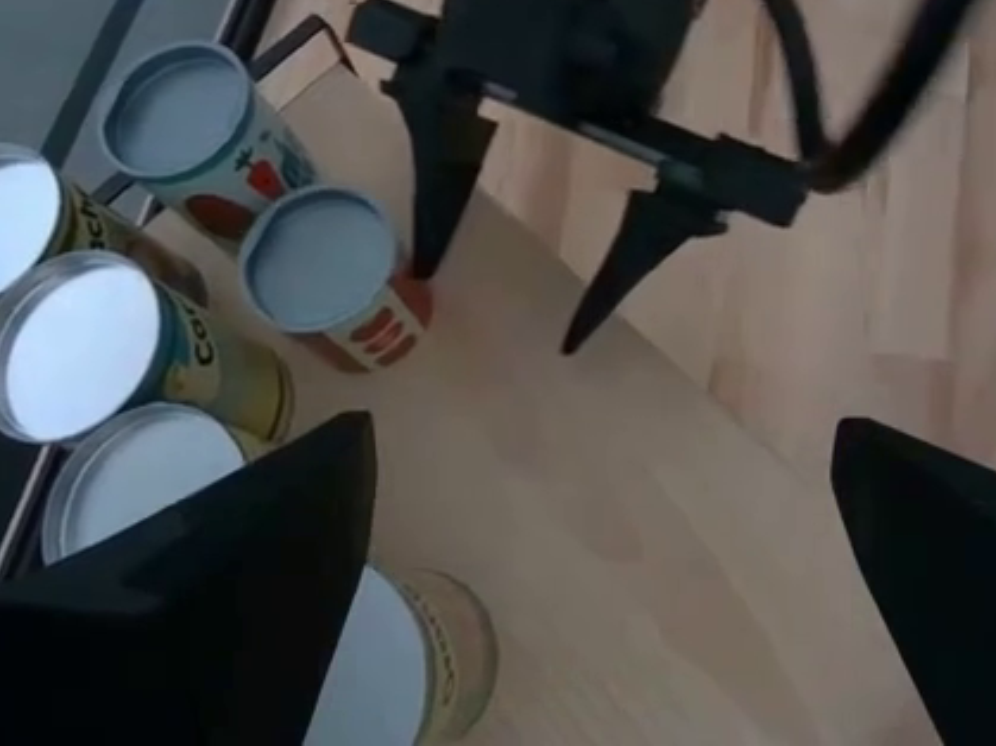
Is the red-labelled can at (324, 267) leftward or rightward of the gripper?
Compared with the jaws, the red-labelled can at (324, 267) is off to the left.

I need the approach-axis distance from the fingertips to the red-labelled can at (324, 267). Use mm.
The approach-axis offset between the TCP and the red-labelled can at (324, 267) is 191 mm.

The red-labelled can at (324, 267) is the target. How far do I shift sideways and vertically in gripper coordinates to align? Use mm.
The in-plane displacement from the gripper axis to the red-labelled can at (324, 267) amounts to 99 mm left and 25 mm down.

